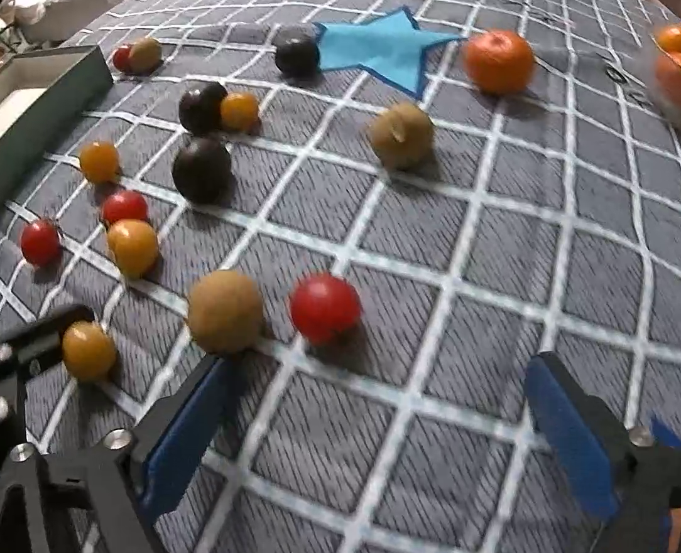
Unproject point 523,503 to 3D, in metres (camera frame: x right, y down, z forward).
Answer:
(0.052, 0.069, 0.091)

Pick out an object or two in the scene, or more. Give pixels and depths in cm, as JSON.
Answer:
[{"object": "red tomato", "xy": [323, 307], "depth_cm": 11.2}, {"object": "brown kiwi", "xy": [225, 311], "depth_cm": 11.2}]

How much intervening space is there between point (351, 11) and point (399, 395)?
275 millimetres

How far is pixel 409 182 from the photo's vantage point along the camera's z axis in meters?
0.154

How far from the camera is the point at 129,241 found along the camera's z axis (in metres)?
0.131

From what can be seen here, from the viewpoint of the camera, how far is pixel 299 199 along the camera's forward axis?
6.09 inches

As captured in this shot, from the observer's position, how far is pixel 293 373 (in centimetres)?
12.0

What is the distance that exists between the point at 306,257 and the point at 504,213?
0.079 metres

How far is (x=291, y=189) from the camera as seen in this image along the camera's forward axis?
157 mm

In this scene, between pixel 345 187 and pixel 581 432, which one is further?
pixel 345 187

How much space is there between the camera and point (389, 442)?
0.107 metres

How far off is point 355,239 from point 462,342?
5.4 centimetres

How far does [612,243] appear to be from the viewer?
0.131 meters

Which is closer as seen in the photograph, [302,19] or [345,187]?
[345,187]

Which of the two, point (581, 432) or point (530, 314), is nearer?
point (581, 432)

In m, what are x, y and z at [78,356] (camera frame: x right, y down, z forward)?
(-0.093, 0.029, 0.113)

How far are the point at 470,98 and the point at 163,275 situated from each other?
172 millimetres

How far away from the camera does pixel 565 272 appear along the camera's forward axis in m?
0.127
